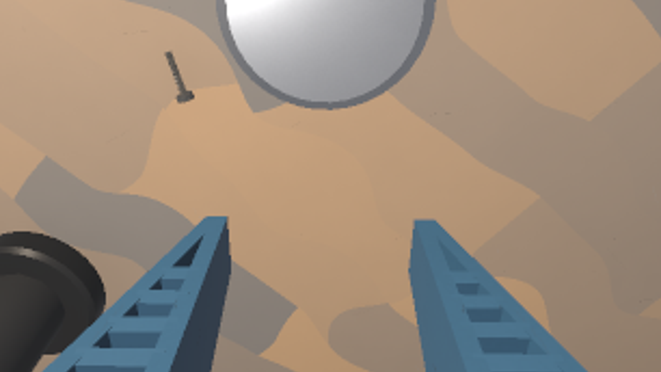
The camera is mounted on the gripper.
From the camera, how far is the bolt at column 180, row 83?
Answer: roughly 29.1 centimetres
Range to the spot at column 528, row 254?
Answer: roughly 34.3 centimetres
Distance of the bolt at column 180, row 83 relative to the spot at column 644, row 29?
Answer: roughly 24.2 centimetres
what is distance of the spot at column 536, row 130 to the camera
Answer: roughly 30.4 centimetres
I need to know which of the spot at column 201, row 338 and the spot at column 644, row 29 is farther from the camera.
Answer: the spot at column 644, row 29
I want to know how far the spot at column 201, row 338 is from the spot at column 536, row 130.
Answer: roughly 26.4 centimetres
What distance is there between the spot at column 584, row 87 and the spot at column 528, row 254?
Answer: roughly 10.8 centimetres
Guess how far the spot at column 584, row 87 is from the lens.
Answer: roughly 29.2 centimetres
